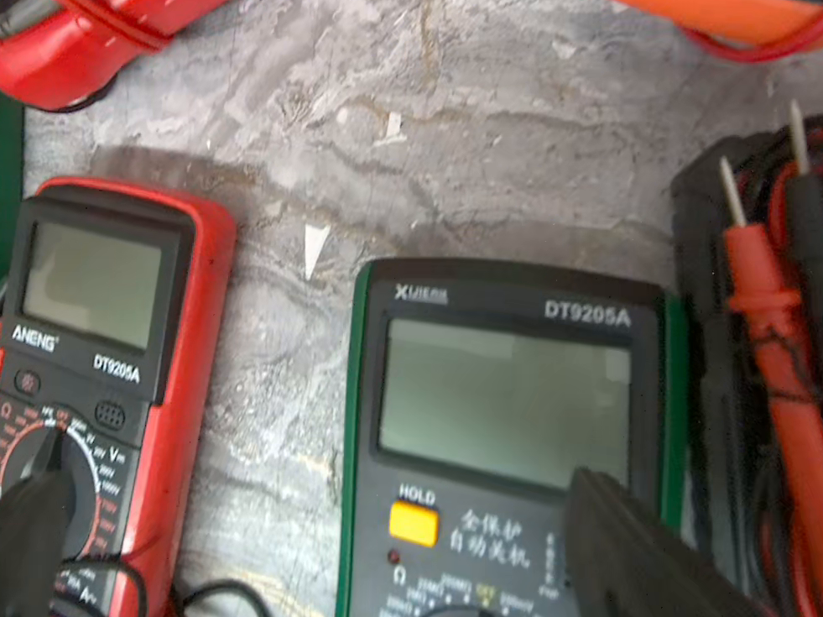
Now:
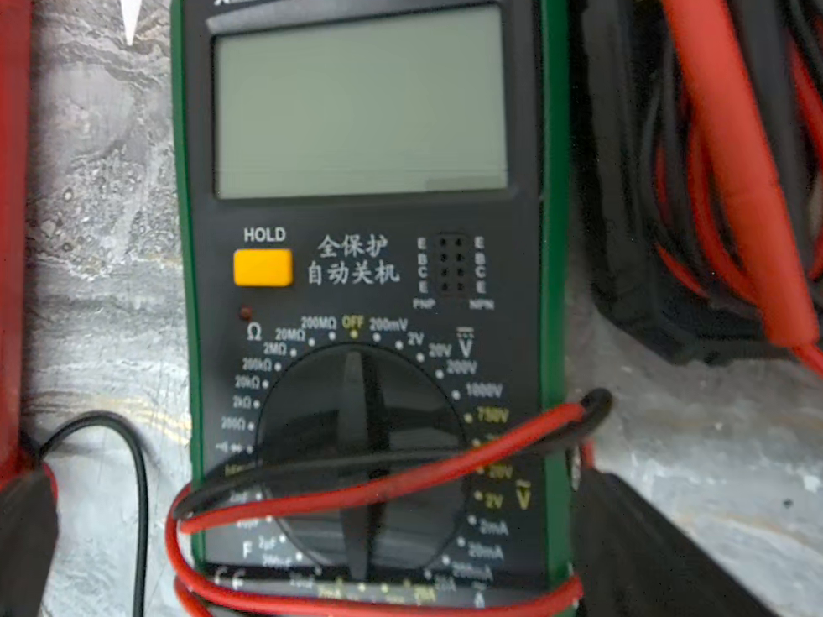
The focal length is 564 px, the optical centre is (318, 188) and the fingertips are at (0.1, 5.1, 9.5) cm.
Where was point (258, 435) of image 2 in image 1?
out of view
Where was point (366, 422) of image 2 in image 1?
out of view
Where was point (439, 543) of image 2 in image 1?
out of view
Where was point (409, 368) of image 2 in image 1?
out of view
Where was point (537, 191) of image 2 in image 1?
[654, 518]
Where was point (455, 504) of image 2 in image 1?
out of view
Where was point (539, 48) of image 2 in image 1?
[662, 397]
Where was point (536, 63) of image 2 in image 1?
[659, 410]
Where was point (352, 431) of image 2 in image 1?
out of view
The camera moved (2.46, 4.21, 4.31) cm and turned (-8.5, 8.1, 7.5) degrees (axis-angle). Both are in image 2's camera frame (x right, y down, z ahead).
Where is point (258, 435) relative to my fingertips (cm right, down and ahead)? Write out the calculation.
Same point in image 1: out of view, so can't triangulate
Depth by eye ≈ 12.1 cm
Right of the camera ≈ -1.3 cm
Down from the camera ≈ 4.9 cm
From the fingertips = (right, down, depth) - fingertips = (-1.3, 4.9, 12.1) - (0.1, 5.1, 9.5) = (-1.4, -0.2, 2.6) cm
Between the fingers? no
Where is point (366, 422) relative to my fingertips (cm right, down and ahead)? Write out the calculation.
Same point in image 1: out of view, so can't triangulate
Depth by eye ≈ 11.2 cm
Right of the camera ≈ 1.0 cm
Down from the camera ≈ 4.3 cm
From the fingertips = (right, down, depth) - fingertips = (1.0, 4.3, 11.2) - (0.1, 5.1, 9.5) = (0.9, -0.8, 1.7) cm
Between the fingers? no
